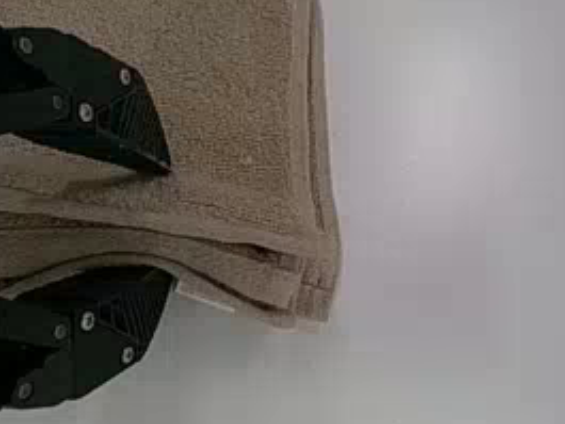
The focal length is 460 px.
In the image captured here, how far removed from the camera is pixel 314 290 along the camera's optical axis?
203 mm

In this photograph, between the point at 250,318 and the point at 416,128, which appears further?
the point at 416,128

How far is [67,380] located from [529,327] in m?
0.226

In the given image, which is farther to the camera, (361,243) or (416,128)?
(416,128)

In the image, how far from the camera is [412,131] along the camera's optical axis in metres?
0.269

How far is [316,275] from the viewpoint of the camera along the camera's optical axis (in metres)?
0.205

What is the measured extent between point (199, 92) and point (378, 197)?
0.345 feet

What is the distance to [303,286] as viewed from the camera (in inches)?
7.94

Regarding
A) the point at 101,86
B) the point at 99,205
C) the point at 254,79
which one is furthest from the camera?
the point at 254,79

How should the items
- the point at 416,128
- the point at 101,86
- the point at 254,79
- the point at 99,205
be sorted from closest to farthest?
the point at 101,86
the point at 99,205
the point at 254,79
the point at 416,128

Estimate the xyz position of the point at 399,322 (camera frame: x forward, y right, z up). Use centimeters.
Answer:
(22.4, 5.8, -5.5)

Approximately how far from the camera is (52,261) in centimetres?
18.8

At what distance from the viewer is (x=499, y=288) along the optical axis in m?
0.247

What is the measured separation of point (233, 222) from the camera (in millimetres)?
193

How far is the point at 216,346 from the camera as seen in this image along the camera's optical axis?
0.645 feet

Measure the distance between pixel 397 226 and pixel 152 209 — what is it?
4.93 inches

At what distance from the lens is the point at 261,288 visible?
0.624 ft

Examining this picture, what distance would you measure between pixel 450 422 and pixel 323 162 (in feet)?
0.457

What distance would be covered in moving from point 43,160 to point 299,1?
140 millimetres

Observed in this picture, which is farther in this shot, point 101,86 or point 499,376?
point 499,376

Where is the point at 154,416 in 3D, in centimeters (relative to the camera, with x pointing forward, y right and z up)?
(18.2, -4.8, -7.8)

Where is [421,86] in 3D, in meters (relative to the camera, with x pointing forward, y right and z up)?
(0.284, 0.088, 0.079)

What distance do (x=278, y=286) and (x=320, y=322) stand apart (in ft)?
0.115
